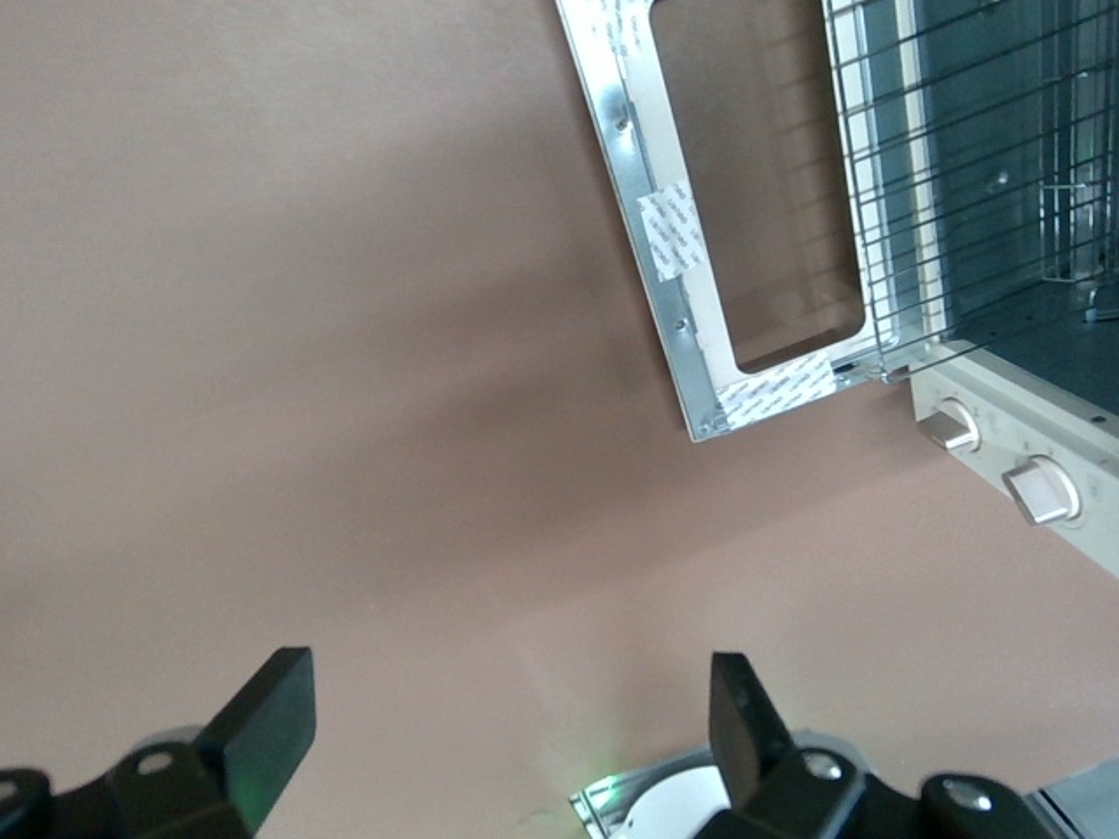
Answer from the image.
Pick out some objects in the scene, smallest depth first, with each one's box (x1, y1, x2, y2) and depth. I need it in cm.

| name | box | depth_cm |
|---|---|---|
| black wire rack | [825, 0, 1119, 379] | 38.6 |
| white toaster oven | [558, 0, 1119, 575] | 42.5 |

